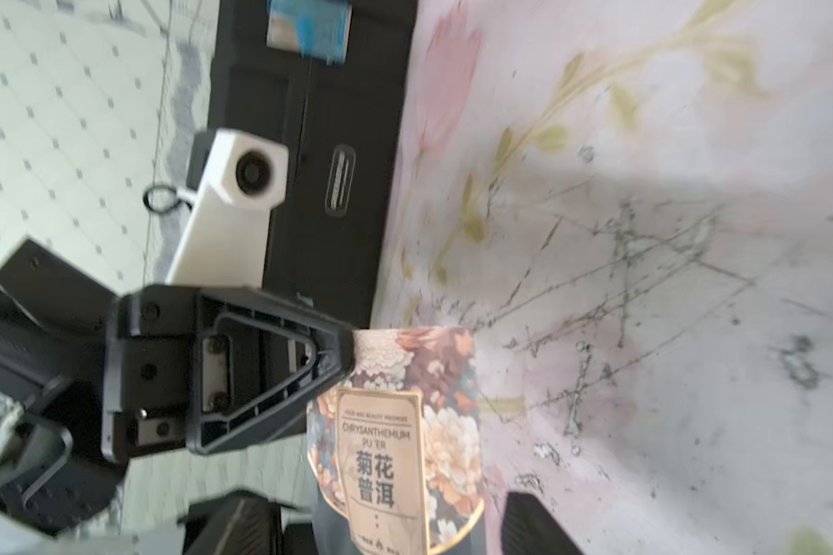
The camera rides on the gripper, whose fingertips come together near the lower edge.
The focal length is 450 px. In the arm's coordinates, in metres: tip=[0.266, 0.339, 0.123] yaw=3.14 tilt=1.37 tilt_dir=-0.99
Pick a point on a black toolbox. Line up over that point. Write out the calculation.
Black toolbox: pixel (330, 110)
Spot straight below the gripper: (745, 524)
Error right in the image ~ -0.200 m
Error up in the image ~ 0.314 m
Image right, in the arm's axes = (cos(yaw), sin(yaw)) = (cos(3.14), sin(3.14)) = (-1.000, 0.002)
Image up, in the arm's axes = (-sin(yaw), cos(yaw)) = (-0.002, -1.000)
Move = error right * image right + error up * image up = -0.200 * (-1.000, 0.002) + 0.314 * (-0.002, -1.000) = (0.199, -0.314) m
Goal = tip + move = (0.266, 0.339) + (0.199, -0.314) = (0.465, 0.025) m
Distance to move = sqrt(0.199**2 + (-0.314)**2) = 0.372 m
Lined up to begin with (within 0.02 m)? 0.372 >= 0.02, so no
